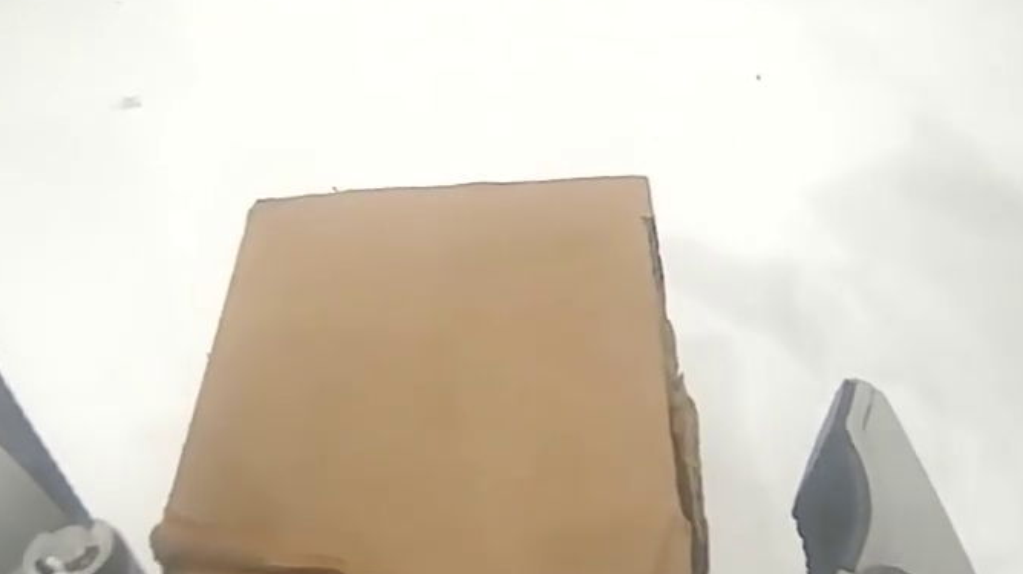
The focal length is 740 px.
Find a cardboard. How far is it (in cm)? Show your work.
Pixel: (440, 482)
Endpoints: (179, 466), (695, 433)
Span in the image = sqrt((695 - 179)^2 + (466 - 433)^2) = 517 px
Real span: about 7.9 cm
Distance = focal length * real span / span in the image = 740 * 7.9 / 517 = 11.3 cm
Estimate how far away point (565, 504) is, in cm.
10.0
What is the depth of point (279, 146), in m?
0.281
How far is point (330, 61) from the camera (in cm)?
31.0
